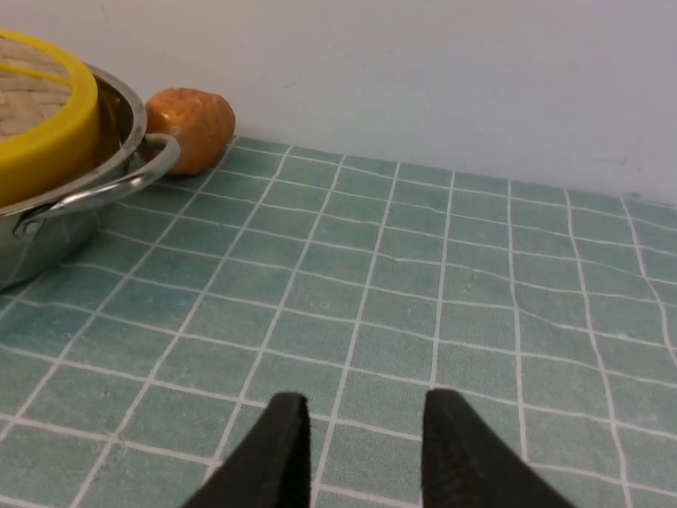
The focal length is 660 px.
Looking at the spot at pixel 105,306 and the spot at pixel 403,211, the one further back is the spot at pixel 403,211.
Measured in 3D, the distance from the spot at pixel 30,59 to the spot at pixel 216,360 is 24.8 cm.
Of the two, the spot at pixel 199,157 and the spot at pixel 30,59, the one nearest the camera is the spot at pixel 30,59.
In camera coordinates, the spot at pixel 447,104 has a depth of 57.0 cm.
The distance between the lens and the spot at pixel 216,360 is 36.6 cm.
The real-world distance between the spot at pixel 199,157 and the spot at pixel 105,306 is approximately 16.8 cm.
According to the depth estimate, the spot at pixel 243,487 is 8.2 cm from the camera.
